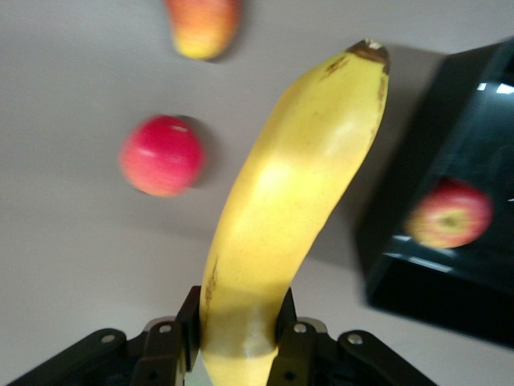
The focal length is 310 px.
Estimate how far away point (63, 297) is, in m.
0.45
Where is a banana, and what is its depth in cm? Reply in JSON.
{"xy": [311, 146], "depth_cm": 9.7}
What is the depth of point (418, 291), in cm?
31.0
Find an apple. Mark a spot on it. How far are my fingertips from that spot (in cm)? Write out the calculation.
Where the fingertips would meet: at (240, 314), depth ≈ 16.4 cm
Apple: at (161, 157), depth ≈ 28.4 cm
Forward = object depth - fingertip depth = 28.4 - 16.4 = 12.0 cm
Right of the fingertips ≈ -7.9 cm
Down from the fingertips ≈ -9.8 cm
Straight-line distance = sqrt(forward^2 + right^2 + down^2) = sqrt(12.0^2 + (-7.9)^2 + (-9.8)^2) = 17.4 cm
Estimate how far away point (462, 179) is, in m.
0.33
